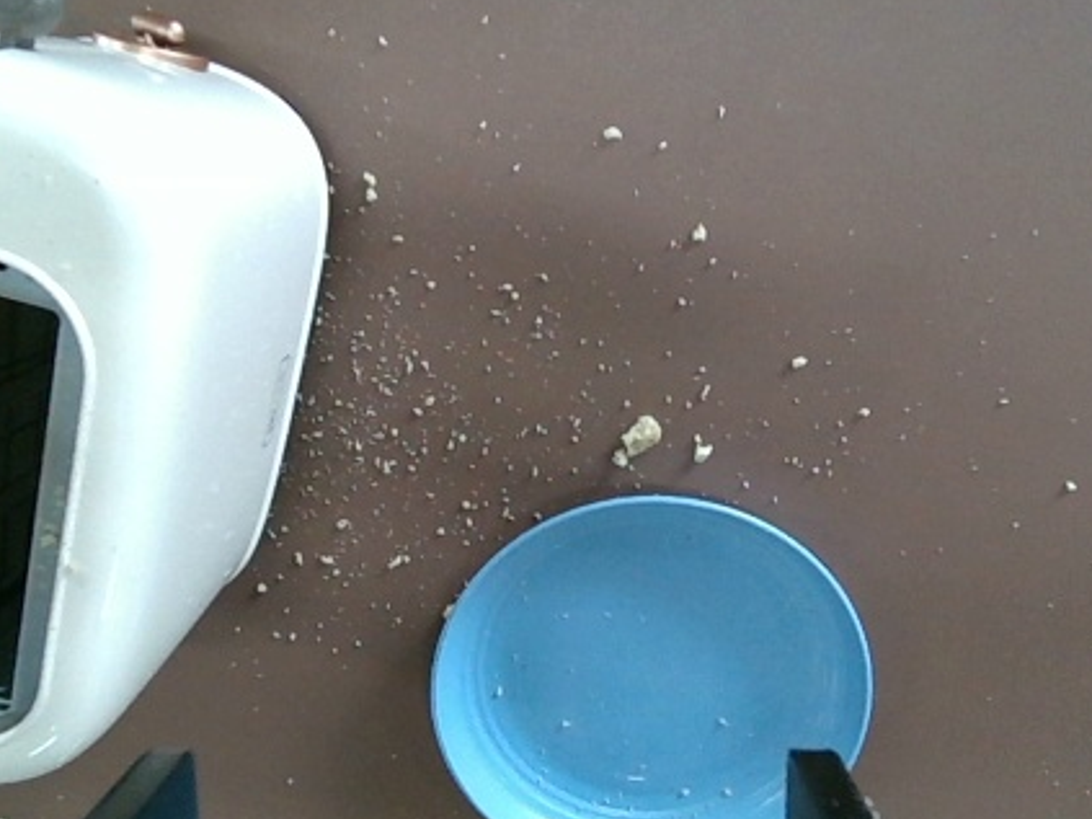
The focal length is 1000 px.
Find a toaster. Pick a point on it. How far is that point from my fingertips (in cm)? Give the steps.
Where the fingertips would meet: at (495, 772), depth ≈ 16.4 cm
Toaster: at (135, 357), depth ≈ 26.6 cm
Forward = object depth - fingertip depth = 26.6 - 16.4 = 10.2 cm
Right of the fingertips ≈ -10.3 cm
Down from the fingertips ≈ -7.2 cm
Straight-line distance = √(forward² + right² + down²) = √(10.2² + (-10.3)² + (-7.2)²) = 16.2 cm
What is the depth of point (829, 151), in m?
0.402
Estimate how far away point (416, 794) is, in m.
0.492
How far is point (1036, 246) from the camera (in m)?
0.410
